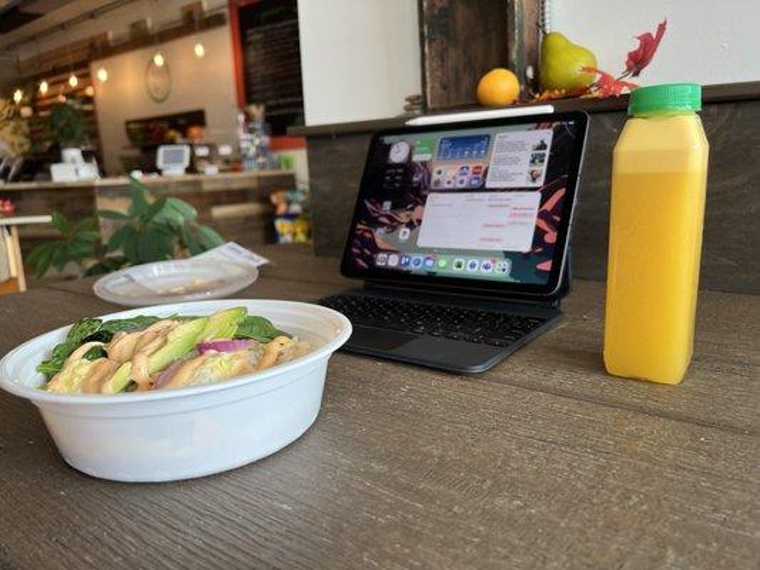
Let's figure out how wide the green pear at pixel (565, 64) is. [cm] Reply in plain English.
Looks like 6.7 cm.
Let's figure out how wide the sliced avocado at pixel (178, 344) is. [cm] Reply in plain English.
Looks like 1.7 cm.
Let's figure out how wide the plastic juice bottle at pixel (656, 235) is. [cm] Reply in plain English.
Looks like 5.9 cm.
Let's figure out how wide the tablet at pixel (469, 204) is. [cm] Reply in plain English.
Looks like 22.0 cm.
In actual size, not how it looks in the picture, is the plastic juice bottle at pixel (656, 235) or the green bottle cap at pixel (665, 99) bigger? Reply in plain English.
It'd be the plastic juice bottle.
